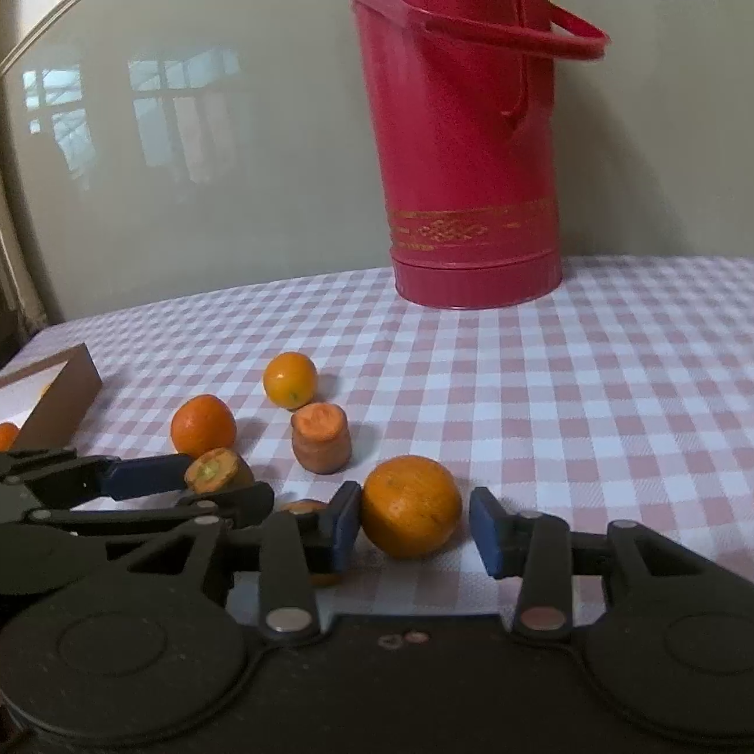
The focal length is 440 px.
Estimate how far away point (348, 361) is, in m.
0.295
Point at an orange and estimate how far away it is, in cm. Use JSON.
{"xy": [410, 506], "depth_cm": 14.4}
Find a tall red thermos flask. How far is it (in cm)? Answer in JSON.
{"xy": [458, 77], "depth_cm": 23.6}
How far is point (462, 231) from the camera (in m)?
0.305
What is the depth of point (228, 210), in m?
0.471
